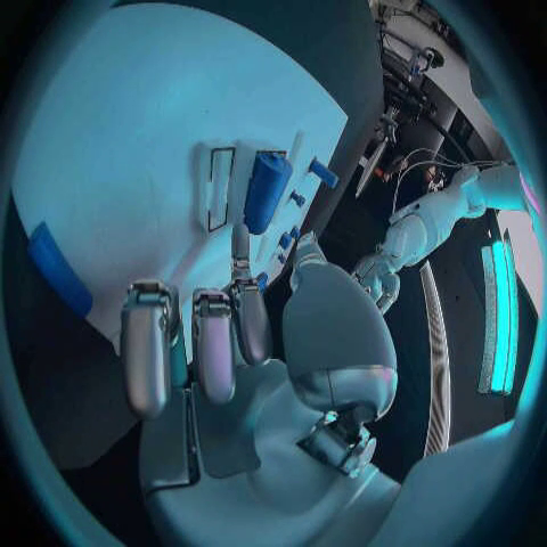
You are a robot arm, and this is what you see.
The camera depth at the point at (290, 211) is 25.2 cm.
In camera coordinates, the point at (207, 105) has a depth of 6.9 cm.
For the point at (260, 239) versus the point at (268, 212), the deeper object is the point at (260, 239).
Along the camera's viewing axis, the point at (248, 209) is 13.3 cm out.
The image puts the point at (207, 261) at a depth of 16.4 cm.
